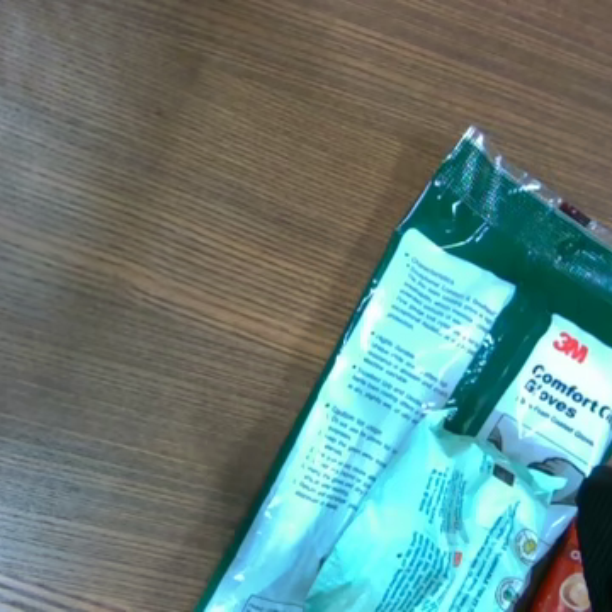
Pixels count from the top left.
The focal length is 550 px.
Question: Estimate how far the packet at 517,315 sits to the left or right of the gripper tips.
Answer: 3.7 in to the right, more or less.

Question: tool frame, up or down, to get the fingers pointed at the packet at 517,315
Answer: You'd move down.

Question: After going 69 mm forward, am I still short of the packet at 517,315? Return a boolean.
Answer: True

